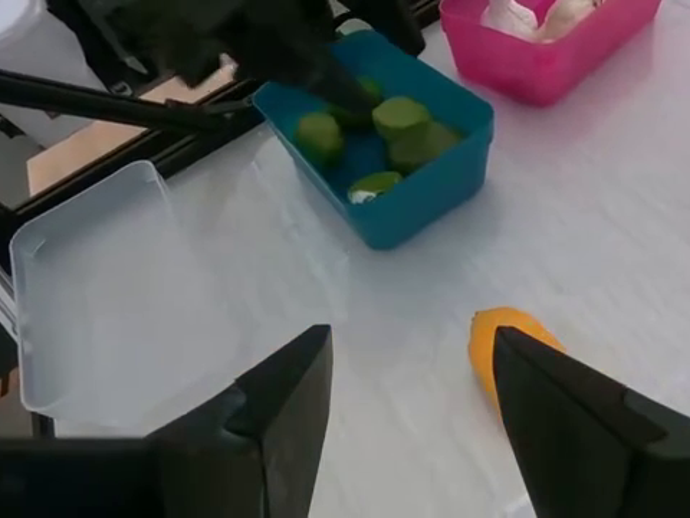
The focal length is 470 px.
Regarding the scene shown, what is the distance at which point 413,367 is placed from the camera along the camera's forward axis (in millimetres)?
299

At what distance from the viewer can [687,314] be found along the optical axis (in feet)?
0.87

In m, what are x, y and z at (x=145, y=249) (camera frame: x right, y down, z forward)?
(-0.181, -0.008, 0.436)

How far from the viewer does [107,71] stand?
2196 mm

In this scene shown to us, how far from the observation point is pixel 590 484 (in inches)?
2.58

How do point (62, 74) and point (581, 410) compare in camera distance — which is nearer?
point (581, 410)

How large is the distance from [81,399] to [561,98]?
457mm

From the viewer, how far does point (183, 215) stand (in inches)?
17.69

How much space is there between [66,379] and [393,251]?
0.853 feet

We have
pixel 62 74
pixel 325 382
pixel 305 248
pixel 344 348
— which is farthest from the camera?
pixel 62 74

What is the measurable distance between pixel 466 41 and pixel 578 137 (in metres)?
0.13

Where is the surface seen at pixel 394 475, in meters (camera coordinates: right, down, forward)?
(0.029, 0.125, 0.266)

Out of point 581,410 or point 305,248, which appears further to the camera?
point 305,248

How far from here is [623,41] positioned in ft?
1.31

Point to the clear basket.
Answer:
(127,294)

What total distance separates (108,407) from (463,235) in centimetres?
29.1

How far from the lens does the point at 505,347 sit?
0.313 feet

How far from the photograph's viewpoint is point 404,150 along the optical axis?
0.35 m
